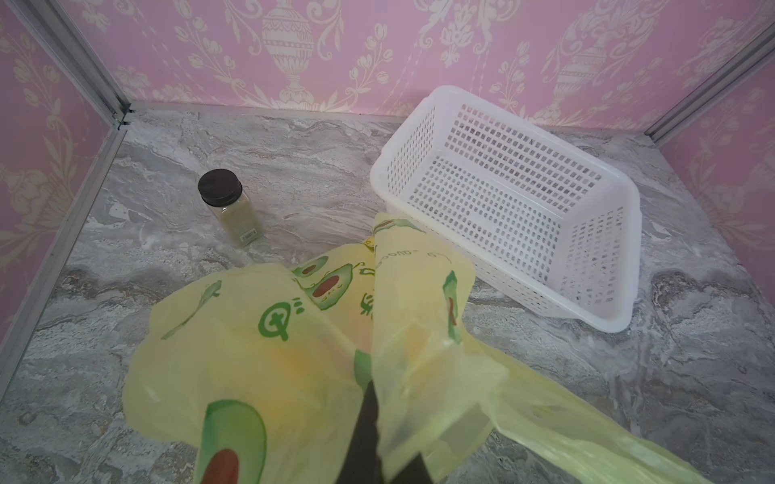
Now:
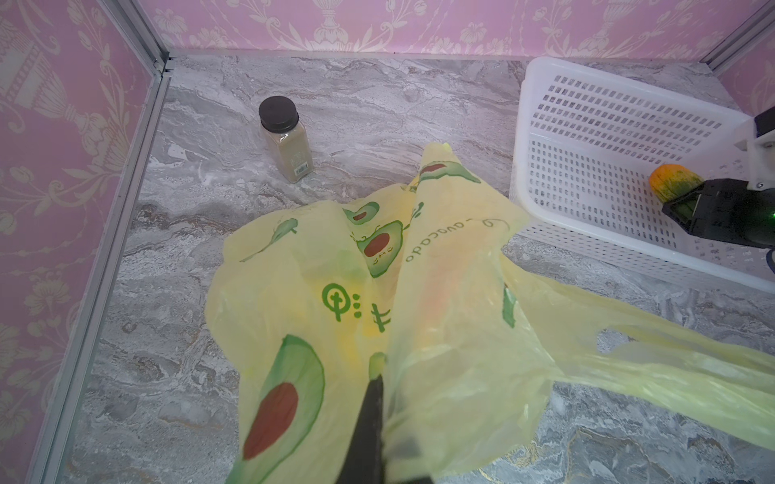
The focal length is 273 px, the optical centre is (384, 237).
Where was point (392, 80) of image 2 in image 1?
[355, 142]
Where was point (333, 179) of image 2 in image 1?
[284, 244]
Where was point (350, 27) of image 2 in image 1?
[316, 90]
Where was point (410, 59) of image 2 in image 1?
[373, 122]
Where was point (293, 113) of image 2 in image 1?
[235, 187]
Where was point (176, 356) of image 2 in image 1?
[78, 454]
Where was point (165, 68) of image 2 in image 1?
[123, 120]
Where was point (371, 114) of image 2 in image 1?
[330, 176]
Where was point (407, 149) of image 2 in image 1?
[363, 213]
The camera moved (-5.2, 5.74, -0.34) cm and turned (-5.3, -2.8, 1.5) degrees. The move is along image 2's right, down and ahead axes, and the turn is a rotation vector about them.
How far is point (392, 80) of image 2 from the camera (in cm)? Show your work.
Same point in image 1: (355, 142)
Lens distortion: small, but non-square pixels can throw off triangulation
Estimated depth ≈ 50.4 cm
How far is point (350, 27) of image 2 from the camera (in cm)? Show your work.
Same point in image 1: (316, 90)
Lens distortion: small, but non-square pixels can throw off triangulation
Estimated depth ≈ 50.7 cm
